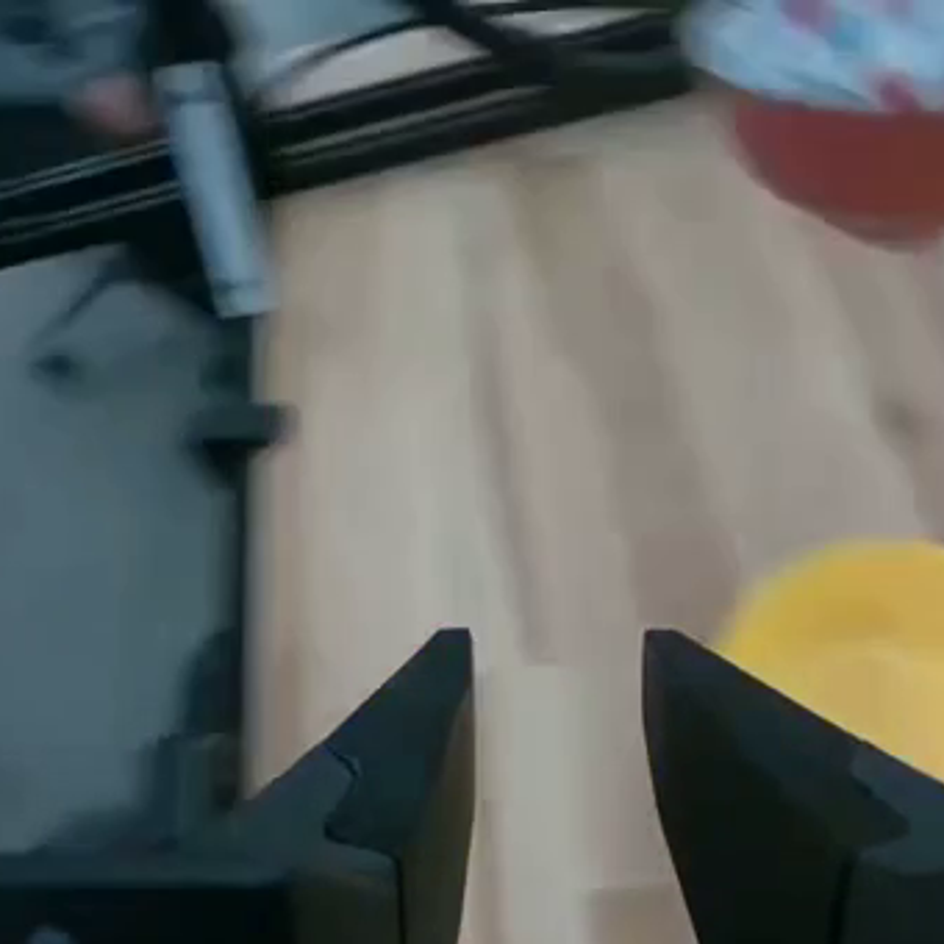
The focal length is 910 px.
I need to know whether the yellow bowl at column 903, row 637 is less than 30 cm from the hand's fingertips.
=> yes
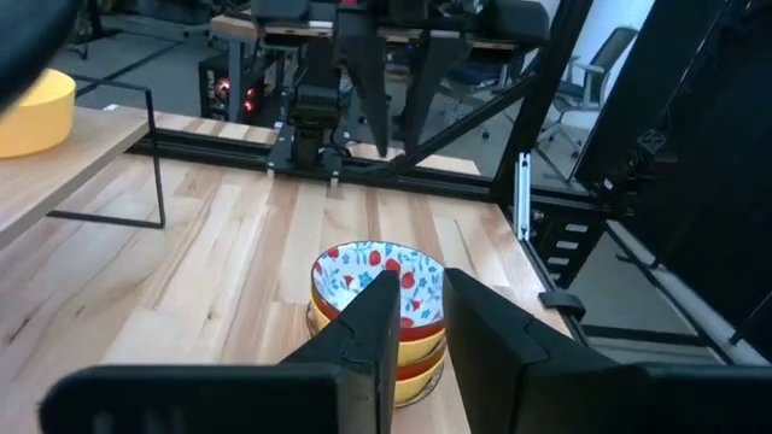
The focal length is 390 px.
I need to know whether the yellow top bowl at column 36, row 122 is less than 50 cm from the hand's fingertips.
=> yes
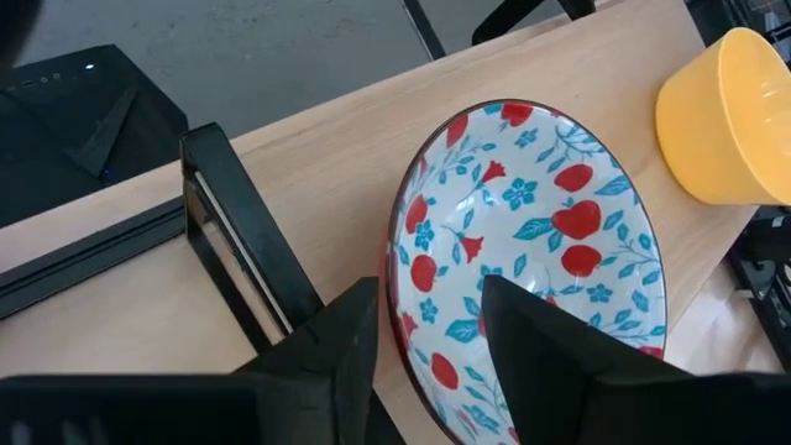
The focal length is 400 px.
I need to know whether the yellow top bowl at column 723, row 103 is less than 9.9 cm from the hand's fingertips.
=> no
